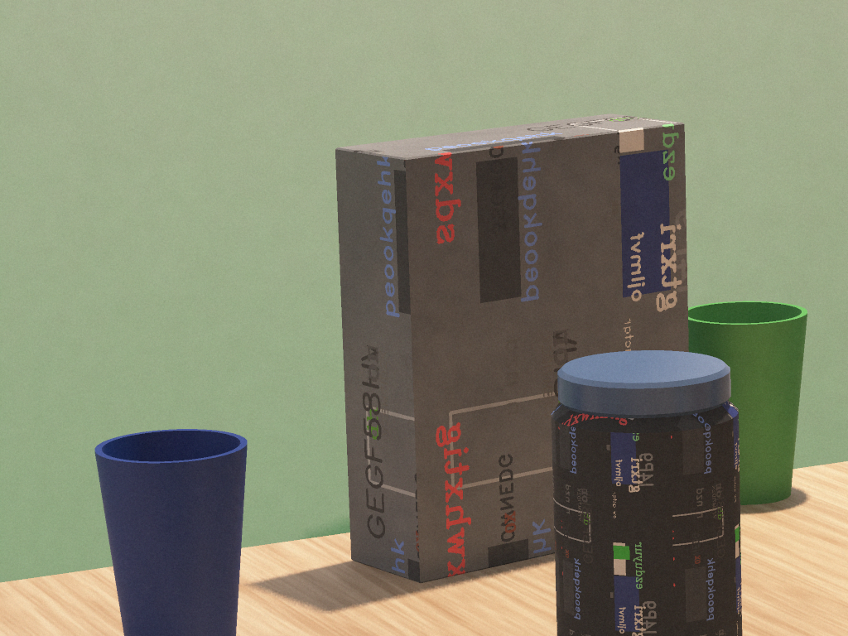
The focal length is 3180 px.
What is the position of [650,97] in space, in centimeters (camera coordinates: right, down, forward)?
(29.3, -28.6, 411.2)

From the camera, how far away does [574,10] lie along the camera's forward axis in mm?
4092

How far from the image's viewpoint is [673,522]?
4.315 feet

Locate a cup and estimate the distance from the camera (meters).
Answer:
(758, 385), 1.610 meters

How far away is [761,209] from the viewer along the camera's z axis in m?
4.138

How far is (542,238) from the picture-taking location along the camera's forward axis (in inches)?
59.65

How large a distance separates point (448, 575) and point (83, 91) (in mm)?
2678

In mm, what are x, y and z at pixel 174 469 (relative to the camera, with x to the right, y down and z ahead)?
(-105, 64, 1336)

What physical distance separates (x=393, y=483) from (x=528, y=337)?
9.5cm

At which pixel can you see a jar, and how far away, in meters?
[647, 496], 1.312 meters

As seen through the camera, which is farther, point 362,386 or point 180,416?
point 180,416

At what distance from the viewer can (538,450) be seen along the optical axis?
153.1 cm

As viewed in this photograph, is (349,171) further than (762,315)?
No

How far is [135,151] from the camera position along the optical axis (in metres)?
4.129

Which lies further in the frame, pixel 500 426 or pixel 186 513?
pixel 500 426

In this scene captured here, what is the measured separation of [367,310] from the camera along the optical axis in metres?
1.505

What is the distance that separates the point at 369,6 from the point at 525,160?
2613 mm

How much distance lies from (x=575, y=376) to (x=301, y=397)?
9.418 ft

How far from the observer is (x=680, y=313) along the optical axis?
1.572m
